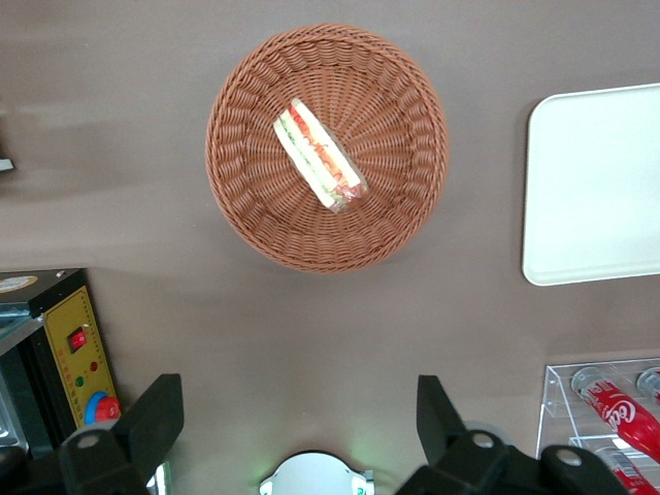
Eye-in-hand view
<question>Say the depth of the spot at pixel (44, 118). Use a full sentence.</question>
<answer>From the lens, the spot at pixel (44, 118) is about 20.3 in away.</answer>
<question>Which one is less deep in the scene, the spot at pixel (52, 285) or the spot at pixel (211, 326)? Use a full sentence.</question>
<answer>Between the spot at pixel (52, 285) and the spot at pixel (211, 326), the lens is nearest to the spot at pixel (52, 285).</answer>
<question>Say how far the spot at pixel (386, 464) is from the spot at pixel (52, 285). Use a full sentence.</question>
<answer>The distance of the spot at pixel (386, 464) from the spot at pixel (52, 285) is about 23.5 in.</answer>
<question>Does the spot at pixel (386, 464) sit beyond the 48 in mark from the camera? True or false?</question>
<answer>False.</answer>
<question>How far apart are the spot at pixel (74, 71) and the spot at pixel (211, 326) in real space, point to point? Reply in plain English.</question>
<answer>Straight-line distance, the spot at pixel (74, 71) to the spot at pixel (211, 326): 15.1 in.</answer>
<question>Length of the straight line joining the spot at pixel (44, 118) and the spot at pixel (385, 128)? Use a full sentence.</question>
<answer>The actual distance between the spot at pixel (44, 118) and the spot at pixel (385, 128) is close to 17.4 in.</answer>
